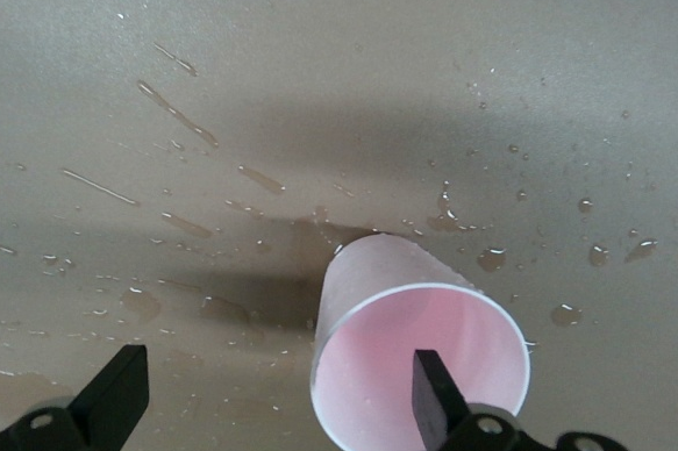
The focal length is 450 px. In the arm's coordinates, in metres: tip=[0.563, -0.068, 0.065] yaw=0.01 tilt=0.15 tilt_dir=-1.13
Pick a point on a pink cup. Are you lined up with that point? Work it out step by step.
Pink cup: pixel (361, 370)
Going straight down, the gripper lands at: (280, 290)
Gap right in the image ≈ 0.036 m
Gap up in the image ≈ -0.023 m
Image right, in the arm's axes = (cos(yaw), sin(yaw)) = (cos(0.01), sin(0.01)) = (1.000, 0.010)
Image up, in the arm's axes = (-sin(yaw), cos(yaw)) = (-0.010, 1.000)
Move = gap right * image right + gap up * image up = 0.036 * (1.000, 0.010) + (-0.023) * (-0.010, 1.000) = (0.036, -0.023) m
Goal = tip + move = (0.563, -0.068) + (0.036, -0.023) = (0.599, -0.091) m
Distance to move = sqrt(0.036^2 + (-0.023)^2) = 0.043 m
Lined up (within 0.02 m)? 0.043 >= 0.02, so no
